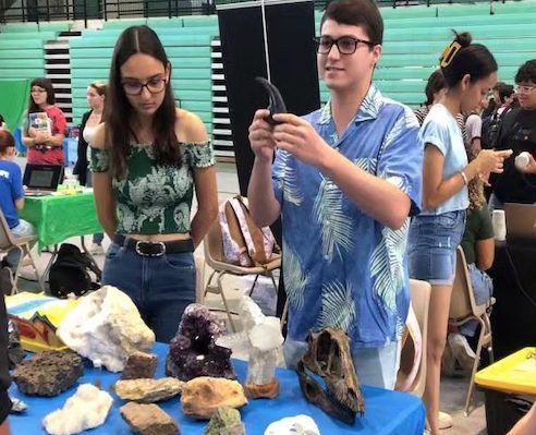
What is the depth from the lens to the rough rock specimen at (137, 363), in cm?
170.1
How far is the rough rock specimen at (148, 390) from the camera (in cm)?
160.6
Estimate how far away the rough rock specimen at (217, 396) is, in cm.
153.8
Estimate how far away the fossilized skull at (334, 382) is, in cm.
155.4
